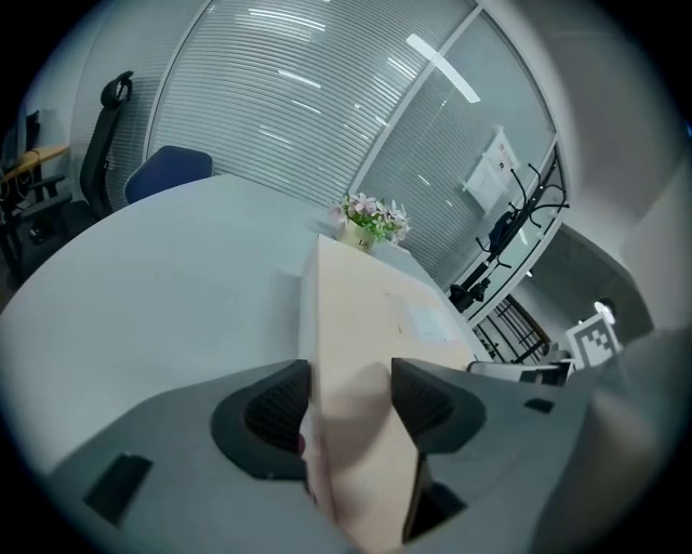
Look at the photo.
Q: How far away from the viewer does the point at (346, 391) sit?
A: About 0.092 m
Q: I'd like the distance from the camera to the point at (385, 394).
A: About 0.097 m
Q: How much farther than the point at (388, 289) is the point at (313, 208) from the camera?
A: About 0.477 m
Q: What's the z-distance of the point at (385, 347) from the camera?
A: About 0.118 m
